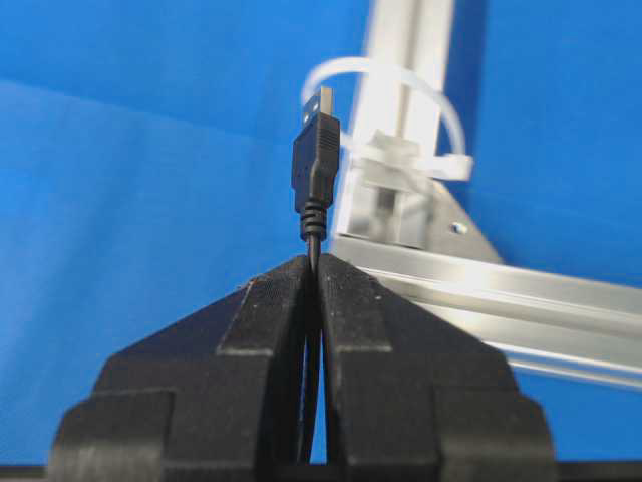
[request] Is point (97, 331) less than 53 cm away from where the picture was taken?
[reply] yes
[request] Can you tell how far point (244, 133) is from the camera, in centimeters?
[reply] Estimated at 26.3 cm.
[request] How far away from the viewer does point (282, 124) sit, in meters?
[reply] 0.266 m, roughly.
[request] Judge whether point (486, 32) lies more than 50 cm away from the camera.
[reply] no
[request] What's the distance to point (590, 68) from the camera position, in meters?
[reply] Close to 0.289 m.
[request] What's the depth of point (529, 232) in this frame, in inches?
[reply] 10.1 in.
